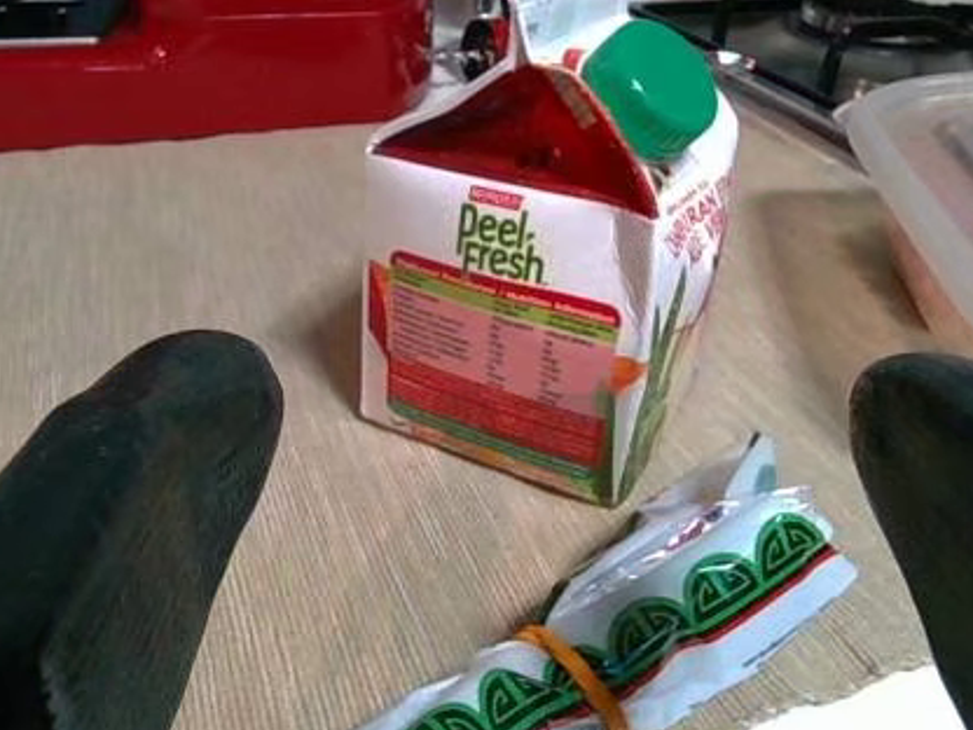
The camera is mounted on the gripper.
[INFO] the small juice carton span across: 8.0 centimetres
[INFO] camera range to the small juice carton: 19.9 centimetres
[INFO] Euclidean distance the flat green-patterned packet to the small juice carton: 8.5 centimetres
